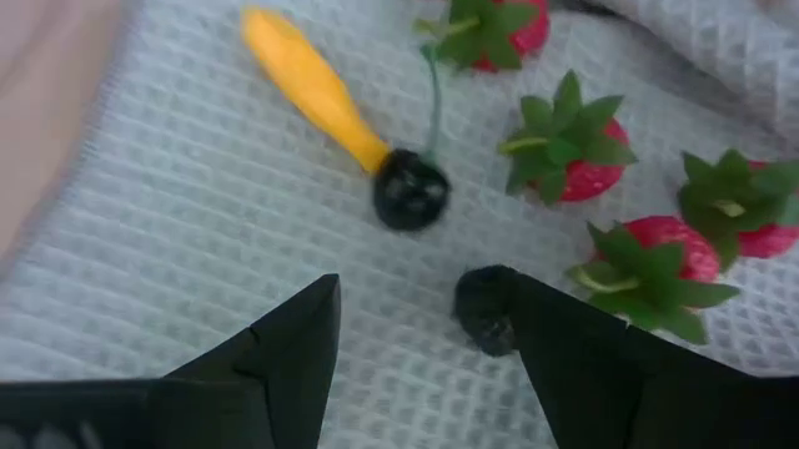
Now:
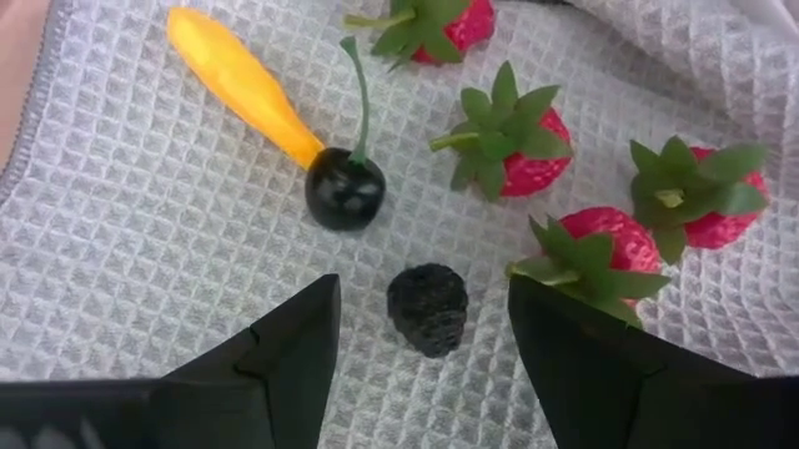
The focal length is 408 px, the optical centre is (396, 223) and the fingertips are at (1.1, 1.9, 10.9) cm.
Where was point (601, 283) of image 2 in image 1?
[664, 291]
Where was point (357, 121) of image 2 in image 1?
[419, 124]
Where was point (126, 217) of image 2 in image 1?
[191, 212]
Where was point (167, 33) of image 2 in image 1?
[239, 31]
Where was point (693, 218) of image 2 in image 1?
[748, 228]
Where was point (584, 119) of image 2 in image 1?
[632, 128]
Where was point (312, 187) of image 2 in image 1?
[381, 187]
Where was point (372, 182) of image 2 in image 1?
[438, 184]
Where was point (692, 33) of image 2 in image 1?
[749, 48]
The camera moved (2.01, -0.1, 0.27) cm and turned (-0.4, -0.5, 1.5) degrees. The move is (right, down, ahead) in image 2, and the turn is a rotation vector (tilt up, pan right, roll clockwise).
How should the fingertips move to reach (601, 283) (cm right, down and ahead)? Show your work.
Same point in image 1: (664, 291)
Lens distortion: small
Corrected for the turn = (664, 291) rotated by (0.4, 0.5, -1.5) degrees = (670, 281)
Parallax in x = 670 - 601 = 69 px
Pixels from centre = 670 - 396 = 274 px
Depth = (focal length × move right - pixels from centre × move ahead) / parallax = (408 × 2.01 - 274 × 0.27) / 69 = (820.08 - 73.98) / 69 = 746.1 / 69 = 10.8 cm
Right of the camera = (x - centre x) × depth / focal length = (601 - 396) × 10.8 / 408 = 5.4 cm
Down from the camera = (y - centre y) × depth / focal length = (283 - 223) × 10.8 / 408 = 1.6 cm
Offset = (right, down, depth) - fingertips = (5.4, 1.6, 10.8) - (1.1, 1.9, 10.9) = (4.3, -0.3, -0.1) cm
Between the fingers? maybe
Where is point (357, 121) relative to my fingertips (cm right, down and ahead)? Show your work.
Same point in image 1: (419, 124)
Lens distortion: small
Corrected for the turn = (419, 124) rotated by (0.4, 0.5, -1.5) degrees = (420, 120)
Parallax in x = 420 - 357 = 63 px
Pixels from centre = 420 - 396 = 24 px
Depth = (focal length × move right - pixels from centre × move ahead) / parallax = (408 × 2.01 - 24 × 0.27) / 63 = (820.08 - 6.48) / 63 = 813.6 / 63 = 12.9 cm
Right of the camera = (x - centre x) × depth / focal length = (357 - 396) × 12.9 / 408 = -1.2 cm
Down from the camera = (y - centre y) × depth / focal length = (121 - 223) × 12.9 / 408 = -3.2 cm
Offset = (right, down, depth) - fingertips = (-1.2, -3.2, 12.9) - (1.1, 1.9, 10.9) = (-2.3, -5.1, 2.0) cm
Between the fingers? no
